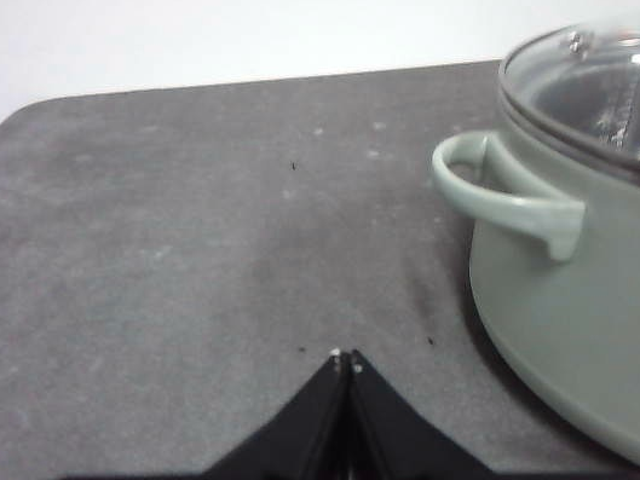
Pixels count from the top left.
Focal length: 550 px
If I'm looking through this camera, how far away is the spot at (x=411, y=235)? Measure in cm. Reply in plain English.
The range from the camera to the spot at (x=411, y=235) is 40 cm.
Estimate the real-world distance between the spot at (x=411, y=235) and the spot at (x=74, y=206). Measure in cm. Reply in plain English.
The spot at (x=411, y=235) and the spot at (x=74, y=206) sit about 29 cm from each other.
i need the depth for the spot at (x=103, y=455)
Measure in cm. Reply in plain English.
The z-distance from the camera to the spot at (x=103, y=455) is 27 cm.
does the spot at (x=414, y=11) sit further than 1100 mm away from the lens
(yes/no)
No.
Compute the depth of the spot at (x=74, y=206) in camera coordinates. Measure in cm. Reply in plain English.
The spot at (x=74, y=206) has a depth from the camera of 49 cm.
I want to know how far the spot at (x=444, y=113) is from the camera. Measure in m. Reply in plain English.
The range from the camera to the spot at (x=444, y=113) is 0.61 m.
